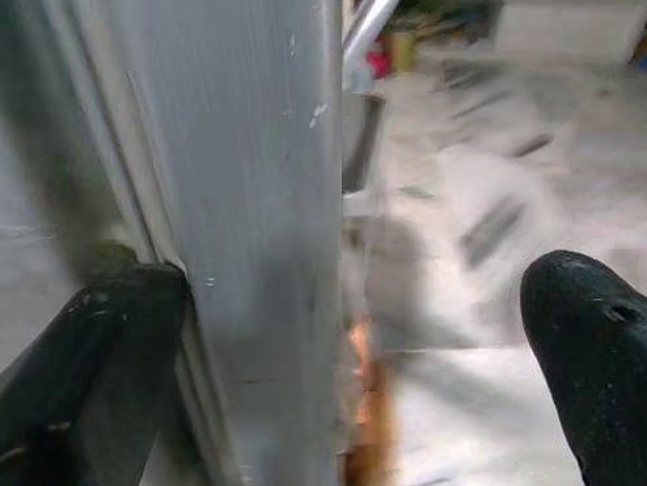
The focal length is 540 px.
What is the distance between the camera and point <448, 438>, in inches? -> 36.1 in
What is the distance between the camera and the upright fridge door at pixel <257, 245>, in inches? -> 3.9 in
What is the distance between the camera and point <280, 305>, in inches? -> 4.4 in
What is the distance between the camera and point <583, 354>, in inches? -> 3.1 in
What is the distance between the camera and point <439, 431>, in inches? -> 36.4 in
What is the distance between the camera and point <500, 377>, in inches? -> 39.3 in
